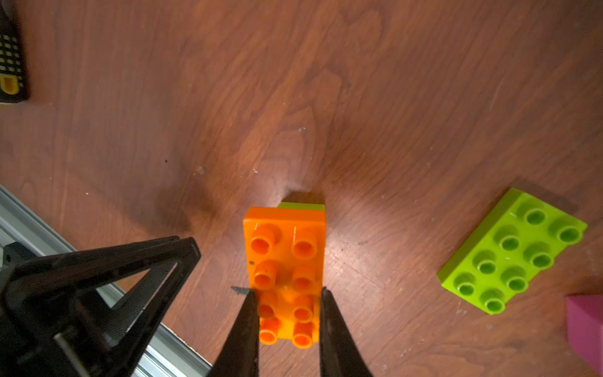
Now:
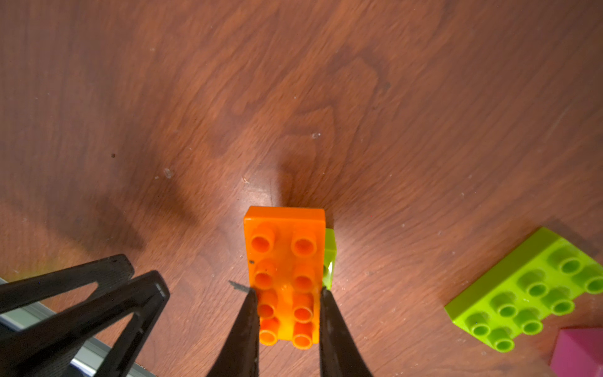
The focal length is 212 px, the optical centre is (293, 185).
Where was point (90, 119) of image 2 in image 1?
[153, 137]
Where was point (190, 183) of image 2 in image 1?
[216, 176]
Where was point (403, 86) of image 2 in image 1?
[361, 84]
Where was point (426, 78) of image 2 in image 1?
[378, 75]
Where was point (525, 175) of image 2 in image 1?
[481, 141]
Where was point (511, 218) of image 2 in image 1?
[479, 182]
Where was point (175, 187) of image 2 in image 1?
[206, 180]
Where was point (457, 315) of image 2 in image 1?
[445, 278]
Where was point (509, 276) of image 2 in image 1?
[485, 235]
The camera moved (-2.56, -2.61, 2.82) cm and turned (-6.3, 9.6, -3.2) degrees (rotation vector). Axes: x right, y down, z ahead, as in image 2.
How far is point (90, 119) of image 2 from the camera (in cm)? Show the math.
In image 1: (153, 137)
Lens distortion: small
With the camera's turn undone = (153, 137) rotated by (6.3, -9.6, 3.2) degrees = (92, 92)
Shift in y = 92 - 119 = -27 px
Pixels from centre = 92 - 185 = -93 px
Depth = (focal length · move down - pixels from centre · move ahead) / shift = (212 · (-2.61) - (-93) · 2.82) / (-27) = (-553.32 - (-262.26)) / (-27) = -291.06 / (-27) = 10.8 cm
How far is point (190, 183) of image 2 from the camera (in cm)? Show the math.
In image 1: (216, 176)
Lens distortion: small
With the camera's turn undone = (216, 176) rotated by (6.3, -9.6, 3.2) degrees = (173, 145)
Shift in y = 145 - 183 = -38 px
Pixels from centre = 145 - 185 = -40 px
Depth = (focal length · move down - pixels from centre · move ahead) / shift = (212 · (-2.61) - (-40) · 2.82) / (-38) = (-553.32 - (-112.8)) / (-38) = -440.52 / (-38) = 11.6 cm
